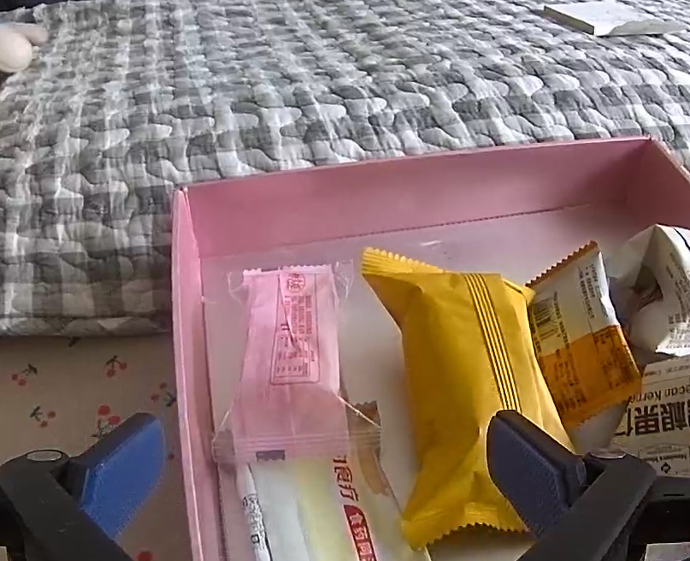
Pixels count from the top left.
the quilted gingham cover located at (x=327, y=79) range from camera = 39.0cm.
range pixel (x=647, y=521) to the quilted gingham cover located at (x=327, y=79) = 35.3cm.
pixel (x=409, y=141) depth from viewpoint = 34.4cm.
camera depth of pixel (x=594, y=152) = 31.5cm.
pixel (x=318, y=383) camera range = 21.6cm.
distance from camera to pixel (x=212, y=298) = 29.2cm.
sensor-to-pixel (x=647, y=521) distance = 8.2cm.
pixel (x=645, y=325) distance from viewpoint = 23.8cm.
